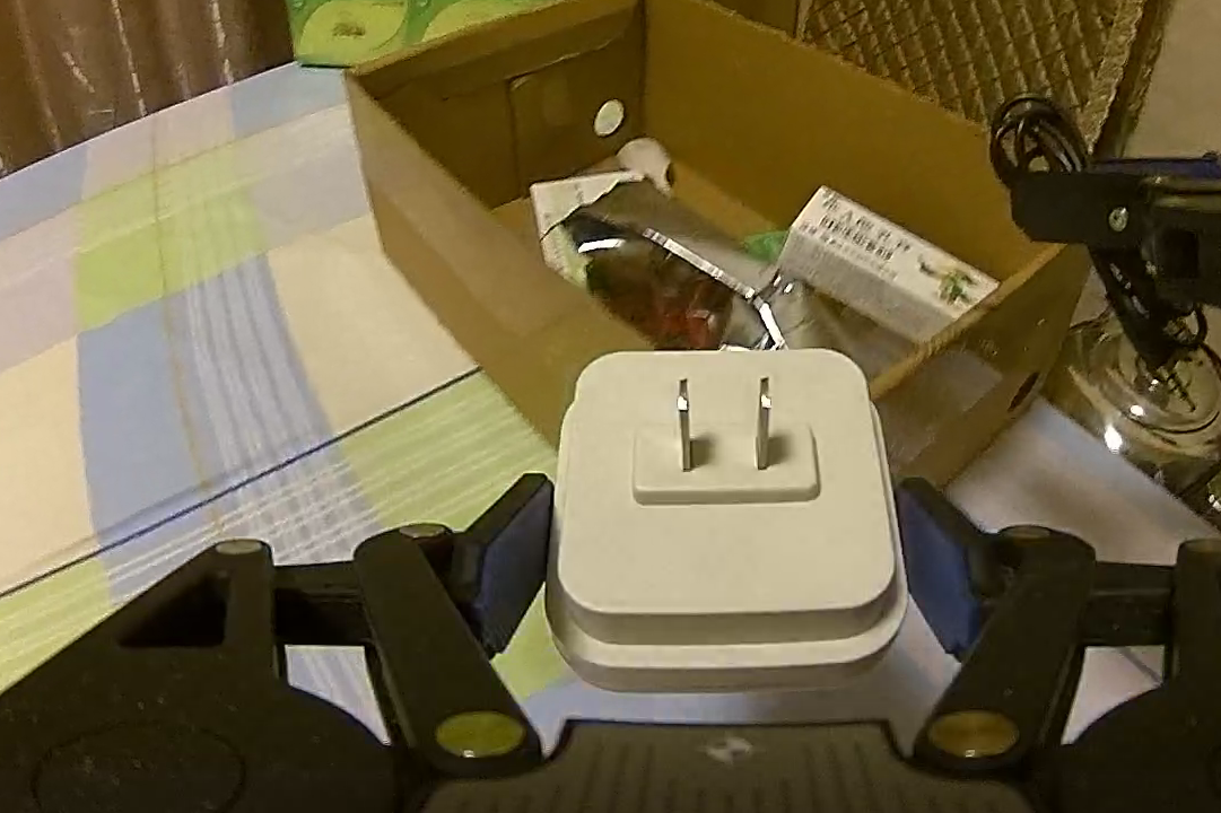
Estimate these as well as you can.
[request] If the robot kept only the right half of the image, would the part of the white printed carton at pixel [892, 265] still be visible?
(A) no
(B) yes
[reply] (B)
[request] Which would a tape measure from the camera show a bigger reading for, the silver foil pouch or the white charger plug?
(A) the silver foil pouch
(B) the white charger plug
[reply] (A)
[request] In standard image coordinates, where y grows downward, which of the silver foil pouch or the white charger plug has the smaller y value?
(A) the white charger plug
(B) the silver foil pouch
[reply] (B)
[request] If the image were cropped to keep only x >= width / 2, would the part of the white printed carton at pixel [892, 265] be cut out?
(A) no
(B) yes
[reply] (A)
